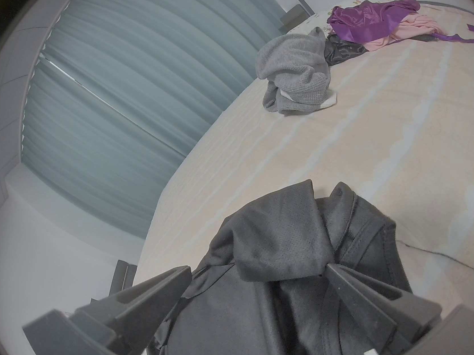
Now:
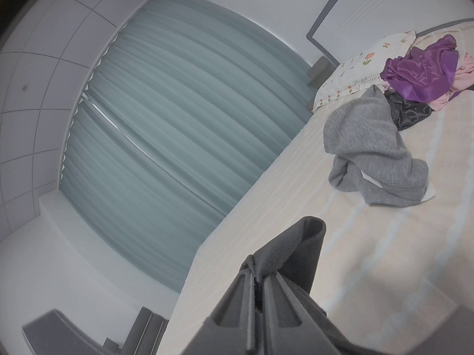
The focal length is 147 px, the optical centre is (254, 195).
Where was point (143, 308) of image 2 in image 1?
[119, 261]
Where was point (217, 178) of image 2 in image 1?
[177, 120]
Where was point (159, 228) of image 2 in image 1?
[123, 178]
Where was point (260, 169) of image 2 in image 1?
[220, 109]
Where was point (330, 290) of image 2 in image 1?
[243, 179]
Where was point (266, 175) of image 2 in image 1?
[224, 114]
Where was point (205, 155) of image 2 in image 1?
[166, 97]
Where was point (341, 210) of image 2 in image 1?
[265, 124]
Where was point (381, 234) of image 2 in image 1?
[285, 134]
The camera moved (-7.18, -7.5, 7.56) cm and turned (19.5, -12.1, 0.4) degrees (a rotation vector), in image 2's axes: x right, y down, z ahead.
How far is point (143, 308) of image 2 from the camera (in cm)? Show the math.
Same point in image 1: (119, 261)
Lens distortion: too large to triangulate
Depth ≈ 135.0 cm
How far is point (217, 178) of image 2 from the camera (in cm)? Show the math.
Same point in image 1: (177, 120)
Lens distortion: too large to triangulate
Depth ≈ 136.9 cm
